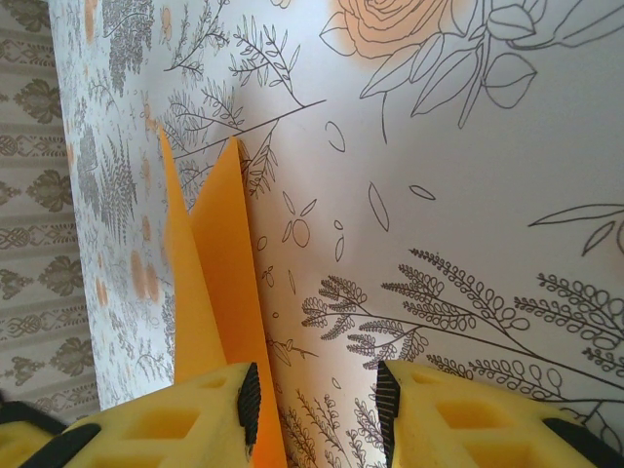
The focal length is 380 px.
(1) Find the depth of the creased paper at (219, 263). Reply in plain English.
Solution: Approximately 153 mm.
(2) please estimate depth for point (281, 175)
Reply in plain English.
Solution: It's 130 mm away.
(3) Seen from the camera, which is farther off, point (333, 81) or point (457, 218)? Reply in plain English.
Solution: Looks like point (333, 81).
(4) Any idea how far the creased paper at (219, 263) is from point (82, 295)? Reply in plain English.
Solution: Around 621 mm.
